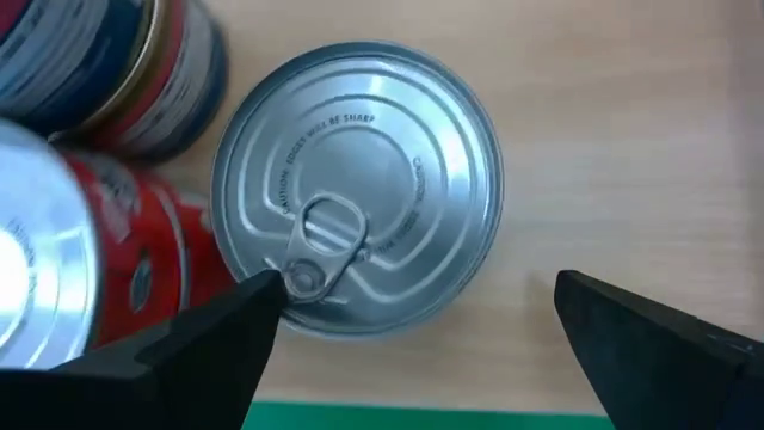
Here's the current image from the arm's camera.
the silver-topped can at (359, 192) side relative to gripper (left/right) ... left
